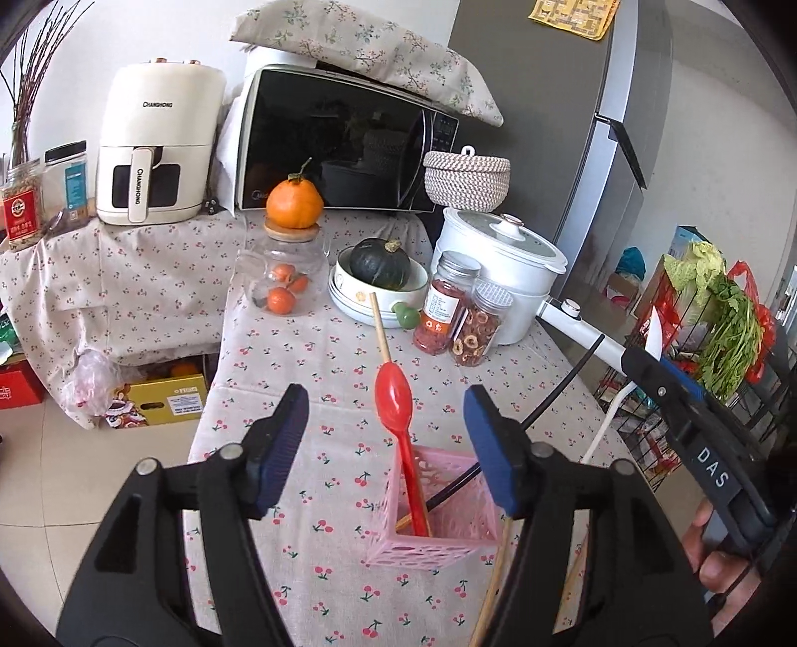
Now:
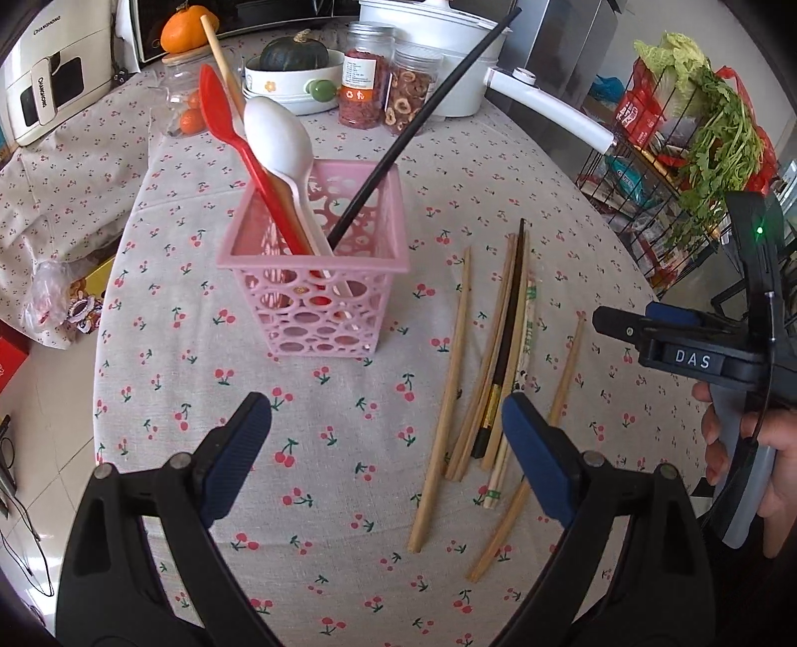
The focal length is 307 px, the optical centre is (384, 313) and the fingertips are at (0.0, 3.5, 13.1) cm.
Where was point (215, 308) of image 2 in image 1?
[315, 517]
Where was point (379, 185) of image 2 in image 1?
[475, 470]
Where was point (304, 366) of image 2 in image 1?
[390, 572]
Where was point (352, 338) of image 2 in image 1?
[433, 562]
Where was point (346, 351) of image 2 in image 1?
[424, 567]
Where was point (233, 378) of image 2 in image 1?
[331, 575]
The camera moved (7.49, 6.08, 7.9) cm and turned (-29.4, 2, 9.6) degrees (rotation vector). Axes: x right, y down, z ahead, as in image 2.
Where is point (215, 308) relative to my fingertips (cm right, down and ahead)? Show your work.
Same point in image 1: (315, 517)
Lens distortion: too large to triangulate
Depth by eye ≈ 20.2 cm
Right of the camera ≈ -12.5 cm
Down from the camera ≈ -0.3 cm
From the fingertips = (right, down, depth) - fingertips = (-12.5, -0.3, 20.2) - (0.0, 3.5, 13.1) = (-12.5, -3.8, 7.1) cm
Between the fingers? no
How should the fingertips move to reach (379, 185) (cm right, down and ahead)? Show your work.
Same point in image 1: (475, 470)
Lens distortion: too large to triangulate
Depth by eye ≈ 15.5 cm
Right of the camera ≈ -0.3 cm
Down from the camera ≈ -6.9 cm
From the fingertips = (right, down, depth) - fingertips = (-0.3, -6.9, 15.5) - (0.0, 3.5, 13.1) = (-0.3, -10.4, 2.4) cm
Between the fingers? no
